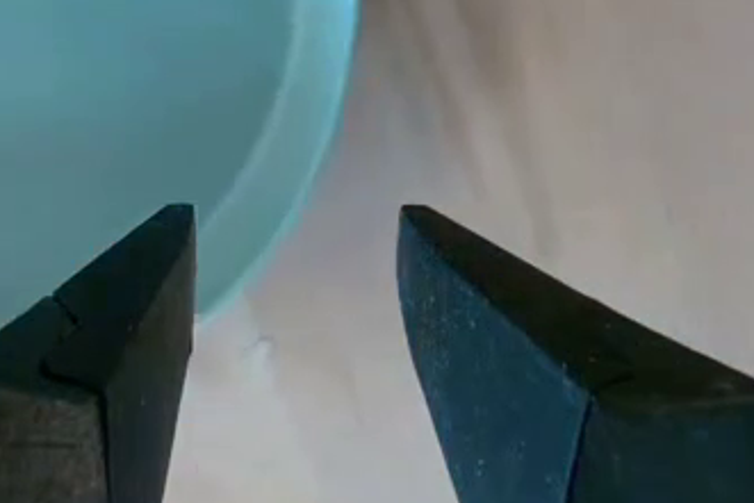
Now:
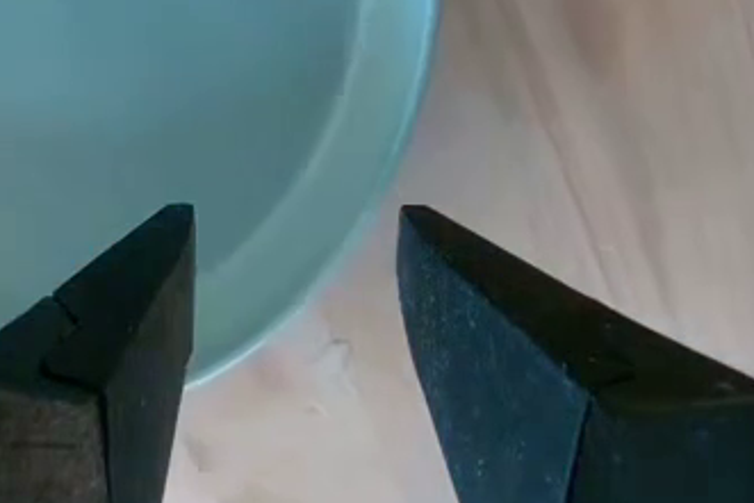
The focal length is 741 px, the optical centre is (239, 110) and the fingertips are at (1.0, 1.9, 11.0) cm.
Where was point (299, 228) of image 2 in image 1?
[231, 229]
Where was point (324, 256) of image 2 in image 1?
[250, 254]
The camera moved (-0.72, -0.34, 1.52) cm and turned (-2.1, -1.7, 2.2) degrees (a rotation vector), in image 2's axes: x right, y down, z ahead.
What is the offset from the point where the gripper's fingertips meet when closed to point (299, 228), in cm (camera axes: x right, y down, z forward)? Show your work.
In image 1: (231, 229)
Lens distortion: small
With the camera's turn undone = (231, 229) rotated by (2.1, 1.7, -2.2) degrees = (257, 201)
Disparity in x = 257 - 299 = -42 px
Pixels from centre = 257 - 239 = 18 px
Depth = (focal length * move right - pixels from centre * move ahead) / disparity = (741 * (-0.72) - 18 * 1.52) / (-42) = (-533.52 - 27.36) / (-42) = -560.88 / (-42) = 13.4 cm
Right of the camera = (x - centre x) * depth / focal length = (299 - 239) * 13.4 / 741 = 1.1 cm
Down from the camera = (y - centre y) * depth / focal length = (228 - 110) * 13.4 / 741 = 2.1 cm
Offset = (right, down, depth) - fingertips = (1.1, 2.1, 13.4) - (1.0, 1.9, 11.0) = (0.1, 0.2, 2.4) cm
Is that point where the fingertips would close? no
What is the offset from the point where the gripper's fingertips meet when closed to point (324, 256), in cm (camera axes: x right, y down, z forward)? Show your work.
In image 1: (250, 254)
Lens distortion: small
With the camera's turn undone = (250, 254) rotated by (2.1, 1.7, -2.2) degrees = (277, 225)
Disparity in x = 277 - 324 = -47 px
Pixels from centre = 277 - 239 = 38 px
Depth = (focal length * move right - pixels from centre * move ahead) / disparity = (741 * (-0.72) - 38 * 1.52) / (-47) = (-533.52 - 57.76) / (-47) = -591.28 / (-47) = 12.6 cm
Right of the camera = (x - centre x) * depth / focal length = (324 - 239) * 12.6 / 741 = 1.4 cm
Down from the camera = (y - centre y) * depth / focal length = (256 - 110) * 12.6 / 741 = 2.5 cm
Offset = (right, down, depth) - fingertips = (1.4, 2.5, 12.6) - (1.0, 1.9, 11.0) = (0.4, 0.6, 1.6) cm
Is that point where the fingertips would close? maybe
